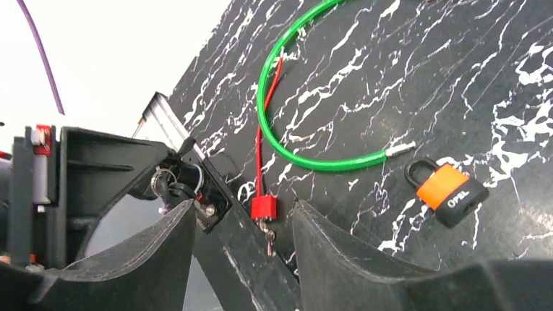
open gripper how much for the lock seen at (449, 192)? 42 mm
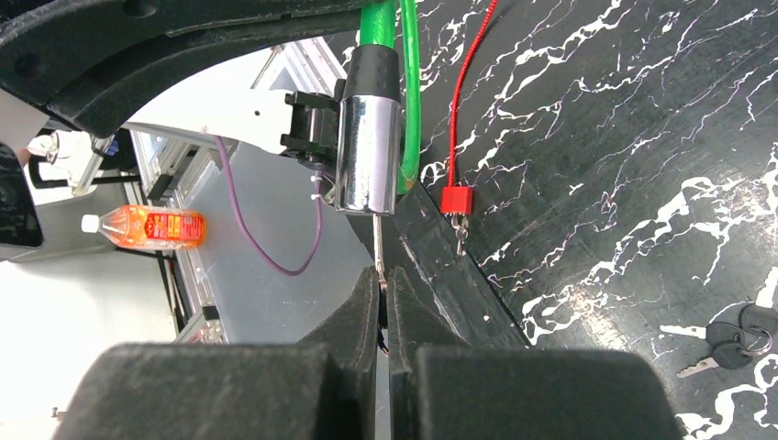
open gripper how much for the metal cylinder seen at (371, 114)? 21 mm
